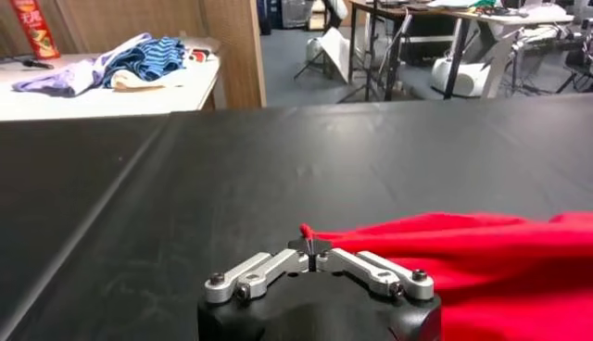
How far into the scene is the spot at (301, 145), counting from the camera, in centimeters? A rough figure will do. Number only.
47

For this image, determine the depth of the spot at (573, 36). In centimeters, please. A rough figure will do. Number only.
133

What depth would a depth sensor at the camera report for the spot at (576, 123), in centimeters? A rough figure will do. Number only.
50

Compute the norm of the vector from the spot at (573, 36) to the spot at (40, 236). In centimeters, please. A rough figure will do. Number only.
191

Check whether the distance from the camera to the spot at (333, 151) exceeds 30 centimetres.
yes

